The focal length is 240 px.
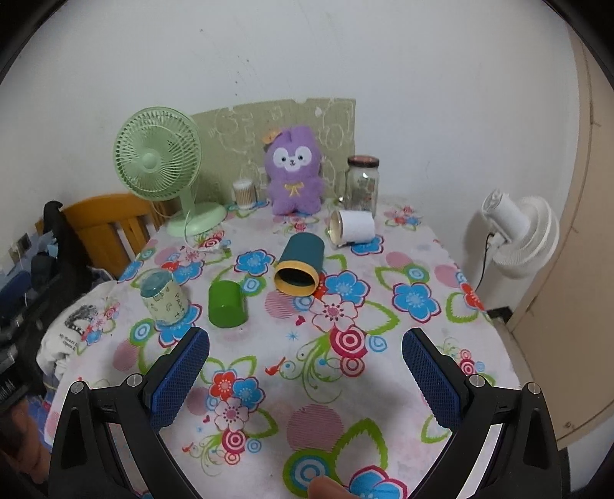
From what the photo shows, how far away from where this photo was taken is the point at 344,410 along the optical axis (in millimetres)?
215

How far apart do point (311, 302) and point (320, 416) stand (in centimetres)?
16.9

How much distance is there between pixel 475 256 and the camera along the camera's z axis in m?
0.781

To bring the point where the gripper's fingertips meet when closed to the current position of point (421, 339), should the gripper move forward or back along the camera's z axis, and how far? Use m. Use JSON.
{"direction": "back", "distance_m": 0.037}

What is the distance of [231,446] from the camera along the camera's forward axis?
182 mm

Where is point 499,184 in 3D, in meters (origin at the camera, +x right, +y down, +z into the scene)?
(0.695, -0.278, 0.595)

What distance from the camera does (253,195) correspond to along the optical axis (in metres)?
0.618

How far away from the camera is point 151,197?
44.3 centimetres

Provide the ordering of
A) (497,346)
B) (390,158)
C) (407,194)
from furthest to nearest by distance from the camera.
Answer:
(407,194)
(390,158)
(497,346)

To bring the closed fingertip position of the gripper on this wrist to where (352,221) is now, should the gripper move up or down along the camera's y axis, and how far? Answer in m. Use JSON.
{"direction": "up", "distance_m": 0.111}

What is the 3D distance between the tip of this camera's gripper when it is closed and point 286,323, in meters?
0.194

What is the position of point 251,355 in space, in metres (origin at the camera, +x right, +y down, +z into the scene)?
(-0.067, 0.117, 0.277)

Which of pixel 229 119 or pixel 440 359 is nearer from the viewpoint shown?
pixel 440 359

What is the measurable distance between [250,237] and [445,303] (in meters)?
0.403

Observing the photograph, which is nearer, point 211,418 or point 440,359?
point 440,359

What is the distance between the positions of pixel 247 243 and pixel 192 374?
41.6cm

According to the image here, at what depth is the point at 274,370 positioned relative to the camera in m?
0.260

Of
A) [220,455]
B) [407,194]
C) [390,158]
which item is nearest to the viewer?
[220,455]

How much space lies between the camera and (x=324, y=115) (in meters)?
0.521

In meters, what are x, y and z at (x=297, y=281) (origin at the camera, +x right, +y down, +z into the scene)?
(-0.011, 0.029, 0.369)

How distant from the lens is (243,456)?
174 millimetres

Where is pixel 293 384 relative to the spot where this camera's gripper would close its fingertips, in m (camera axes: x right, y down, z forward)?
(-0.014, 0.102, 0.115)

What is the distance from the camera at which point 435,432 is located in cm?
17.5

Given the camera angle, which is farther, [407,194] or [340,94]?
[407,194]

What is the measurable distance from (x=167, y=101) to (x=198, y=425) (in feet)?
2.399

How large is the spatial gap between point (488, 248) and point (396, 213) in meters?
0.343

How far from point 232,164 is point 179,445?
0.637m
